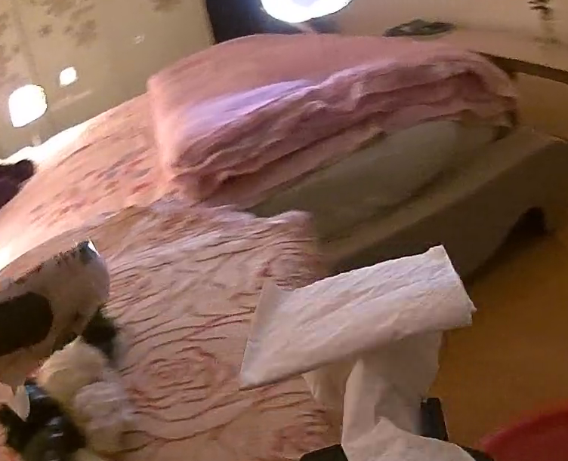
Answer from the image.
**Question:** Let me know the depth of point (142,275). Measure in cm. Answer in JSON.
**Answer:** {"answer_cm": 44.9}

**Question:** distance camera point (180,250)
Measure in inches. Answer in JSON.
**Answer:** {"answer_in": 18.5}

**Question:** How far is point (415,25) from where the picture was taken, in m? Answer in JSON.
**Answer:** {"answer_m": 2.540}

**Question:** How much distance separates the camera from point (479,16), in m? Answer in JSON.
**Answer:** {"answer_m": 2.236}

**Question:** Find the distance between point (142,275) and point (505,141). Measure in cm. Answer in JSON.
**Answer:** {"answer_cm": 106.0}

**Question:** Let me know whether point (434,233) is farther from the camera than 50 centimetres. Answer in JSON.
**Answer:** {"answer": true}

